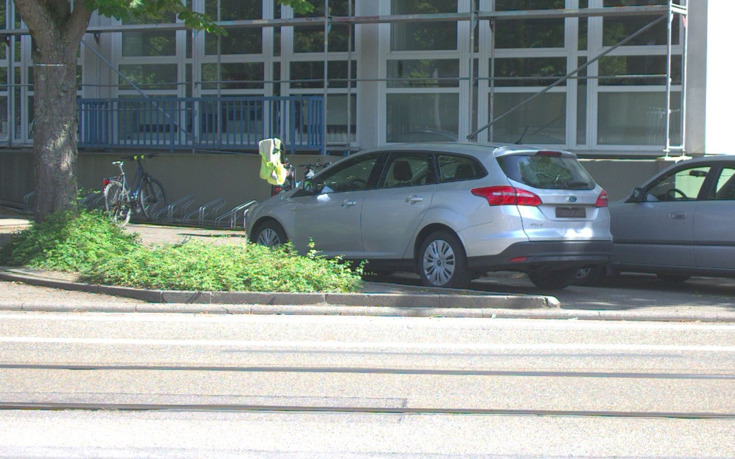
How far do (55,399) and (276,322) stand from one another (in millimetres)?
4757

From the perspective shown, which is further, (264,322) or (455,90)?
(455,90)

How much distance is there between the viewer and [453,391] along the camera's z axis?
9.44m

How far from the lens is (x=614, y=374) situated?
10344 mm

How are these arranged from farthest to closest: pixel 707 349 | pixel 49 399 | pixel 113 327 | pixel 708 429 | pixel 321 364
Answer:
pixel 113 327, pixel 707 349, pixel 321 364, pixel 49 399, pixel 708 429

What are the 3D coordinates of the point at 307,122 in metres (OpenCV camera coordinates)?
(-0.93, -1.66, 24.72)

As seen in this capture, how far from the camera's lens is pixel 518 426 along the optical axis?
8353 millimetres

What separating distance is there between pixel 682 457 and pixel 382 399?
2.15 metres

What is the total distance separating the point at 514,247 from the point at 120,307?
11.9ft

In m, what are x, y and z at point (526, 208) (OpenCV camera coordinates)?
(1.48, -0.20, 14.82)

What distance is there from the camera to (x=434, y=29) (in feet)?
88.0

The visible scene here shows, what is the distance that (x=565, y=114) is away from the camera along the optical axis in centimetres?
2428

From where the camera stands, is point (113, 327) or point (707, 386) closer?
point (707, 386)

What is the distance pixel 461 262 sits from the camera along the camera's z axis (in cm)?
1521

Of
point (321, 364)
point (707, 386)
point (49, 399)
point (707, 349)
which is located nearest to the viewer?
point (49, 399)

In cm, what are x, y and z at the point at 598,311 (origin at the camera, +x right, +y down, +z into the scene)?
(211, 75, 1451)

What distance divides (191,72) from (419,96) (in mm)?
4494

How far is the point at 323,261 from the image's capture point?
1485 cm

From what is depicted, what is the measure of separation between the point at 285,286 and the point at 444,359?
3.63 meters

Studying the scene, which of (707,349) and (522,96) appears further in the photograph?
(522,96)

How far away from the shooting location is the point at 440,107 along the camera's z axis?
2558cm

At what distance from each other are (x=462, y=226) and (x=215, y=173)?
429 inches

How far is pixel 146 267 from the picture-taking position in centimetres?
1515
